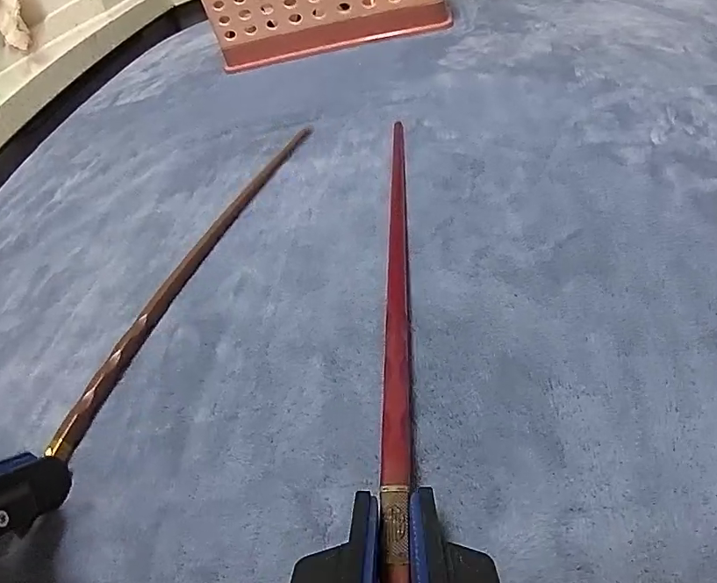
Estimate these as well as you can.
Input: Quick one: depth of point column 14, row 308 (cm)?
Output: 25.8
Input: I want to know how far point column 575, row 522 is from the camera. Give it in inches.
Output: 4.6
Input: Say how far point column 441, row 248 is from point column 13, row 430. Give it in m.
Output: 0.190
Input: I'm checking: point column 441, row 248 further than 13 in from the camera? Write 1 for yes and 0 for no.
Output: 0
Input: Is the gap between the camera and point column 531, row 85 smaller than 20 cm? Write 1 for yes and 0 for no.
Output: 0
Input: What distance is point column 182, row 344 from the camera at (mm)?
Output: 196
